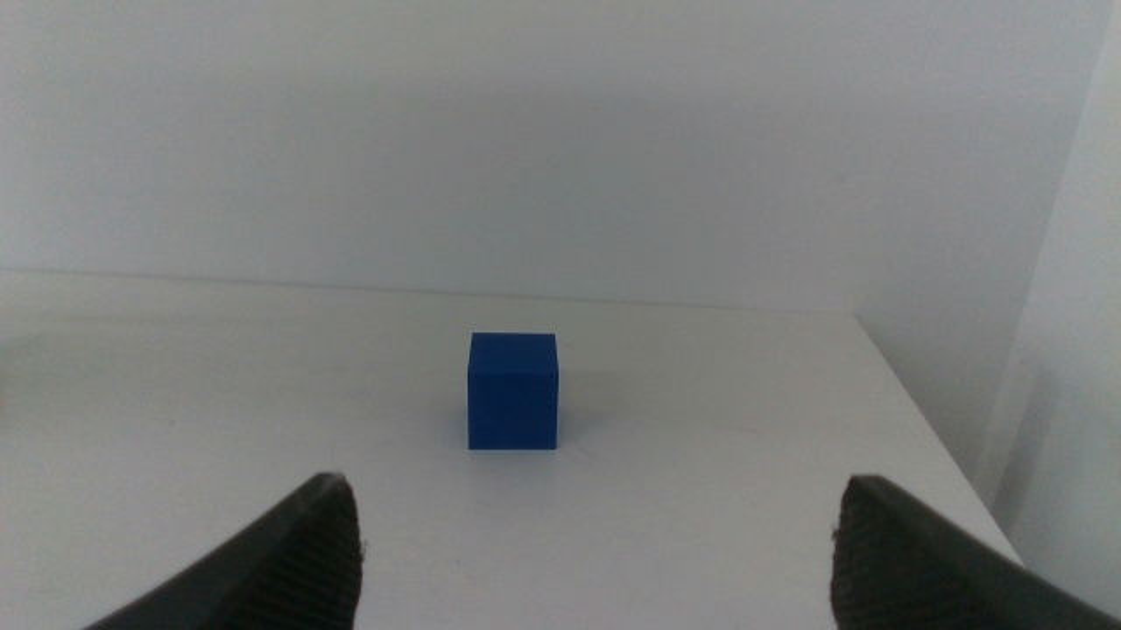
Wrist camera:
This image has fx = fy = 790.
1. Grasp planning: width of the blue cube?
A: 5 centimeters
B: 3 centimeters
A
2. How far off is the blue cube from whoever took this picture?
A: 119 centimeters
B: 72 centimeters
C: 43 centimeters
C
